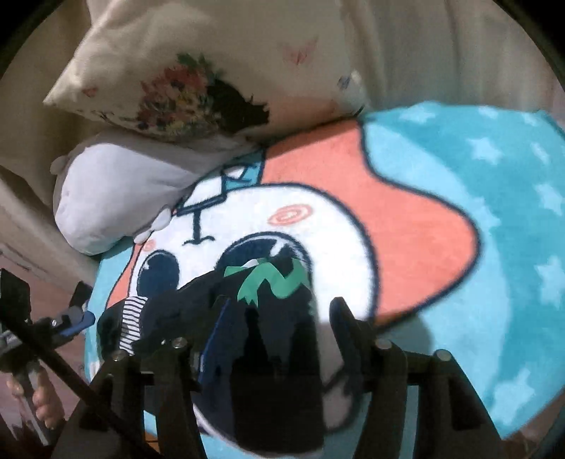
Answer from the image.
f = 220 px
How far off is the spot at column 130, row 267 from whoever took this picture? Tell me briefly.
Roughly 0.315 meters.
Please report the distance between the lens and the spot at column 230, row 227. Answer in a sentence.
The depth is 0.250 meters.
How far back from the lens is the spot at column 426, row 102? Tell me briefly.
Depth: 0.220 meters.
